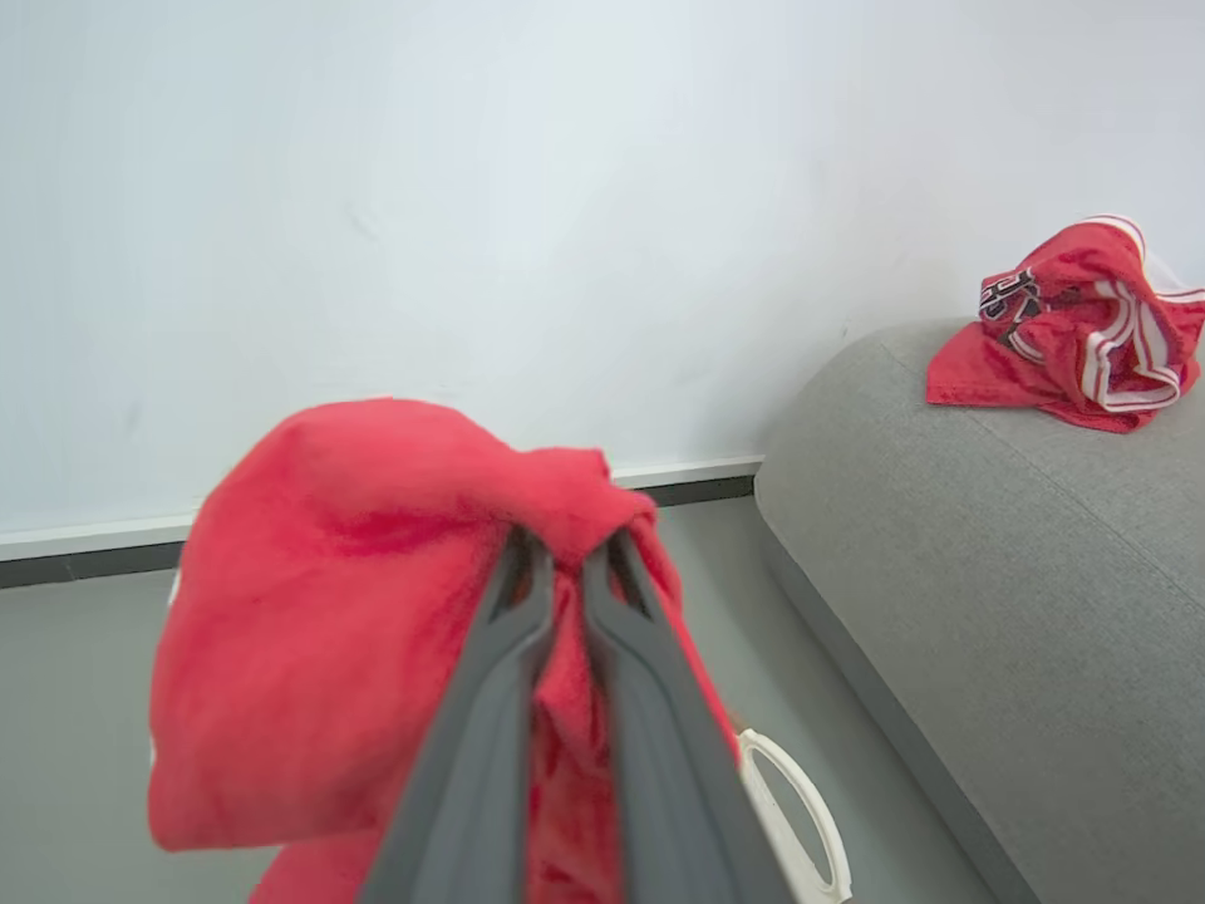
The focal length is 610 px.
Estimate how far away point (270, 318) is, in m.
0.525
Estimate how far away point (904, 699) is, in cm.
52.8
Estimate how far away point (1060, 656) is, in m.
0.400
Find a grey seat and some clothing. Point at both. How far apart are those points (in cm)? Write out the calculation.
Grey seat: pixel (1070, 588), depth: about 40.0 cm
Clothing: pixel (1081, 340), depth: about 42.3 cm
Gap in the image plane: about 17.4 cm
Depth gap = 42.3 - 40.0 = 2.3 cm
Total distance = sqrt(gap in the image plane^2 + depth gap^2) = sqrt(17.4^2 + 2.3^2) = 17.6 cm
